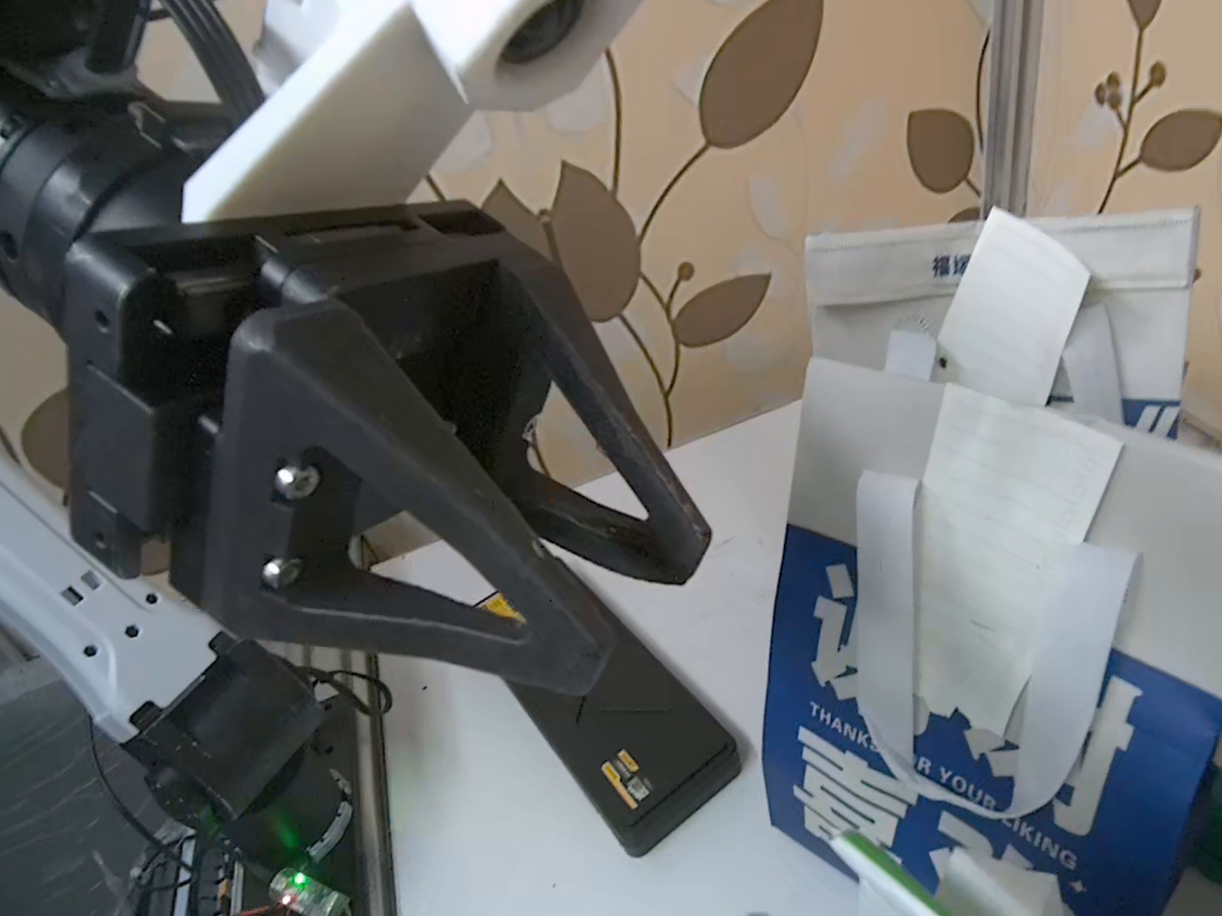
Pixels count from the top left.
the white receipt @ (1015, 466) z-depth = 0.320 m
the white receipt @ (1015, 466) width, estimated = 0.060 m
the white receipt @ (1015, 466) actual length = 0.136 m
